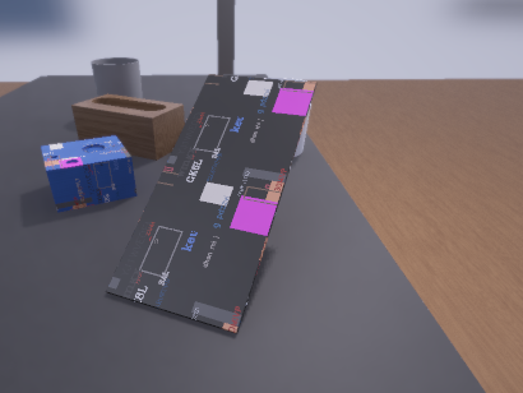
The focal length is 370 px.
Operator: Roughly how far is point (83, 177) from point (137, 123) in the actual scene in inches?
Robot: 5.9 in
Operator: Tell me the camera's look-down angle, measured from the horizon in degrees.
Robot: 27 degrees
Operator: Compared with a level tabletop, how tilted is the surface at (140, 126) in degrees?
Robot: 90 degrees
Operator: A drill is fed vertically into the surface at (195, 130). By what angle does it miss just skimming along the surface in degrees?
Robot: 58 degrees
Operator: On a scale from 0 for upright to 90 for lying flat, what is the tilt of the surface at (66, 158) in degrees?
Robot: 87 degrees
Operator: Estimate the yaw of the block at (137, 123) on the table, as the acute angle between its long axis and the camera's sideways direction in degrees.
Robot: 22 degrees
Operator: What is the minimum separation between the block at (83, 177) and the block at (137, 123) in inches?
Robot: 2.1 in
